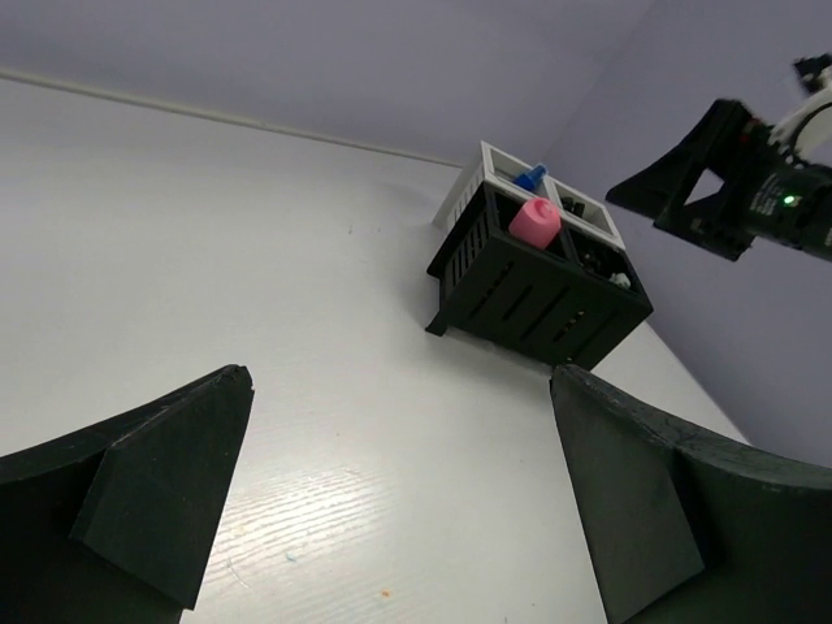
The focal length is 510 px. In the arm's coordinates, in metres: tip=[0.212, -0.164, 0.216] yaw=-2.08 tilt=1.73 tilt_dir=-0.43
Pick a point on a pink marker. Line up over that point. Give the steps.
Pink marker: at (536, 224)
Where the gripper would land: (239, 615)
Error right in the picture: about 0.157 m
Error up in the picture: about 0.307 m
Picture right, in the arm's axes = (cos(yaw), sin(yaw)) = (cos(-2.08), sin(-2.08)) = (-0.487, -0.873)
Picture up, in the arm's axes = (-sin(yaw), cos(yaw)) = (0.873, -0.487)
Move = error right * picture right + error up * picture up = 0.157 * (-0.487, -0.873) + 0.307 * (0.873, -0.487) = (0.192, -0.287) m
New position = tip + move = (0.212, -0.164) + (0.192, -0.287) = (0.404, -0.451) m
Distance to move = sqrt(0.192^2 + (-0.287)^2) = 0.345 m
Lined up before moving (within 0.02 m)? 0.345 >= 0.02, so no
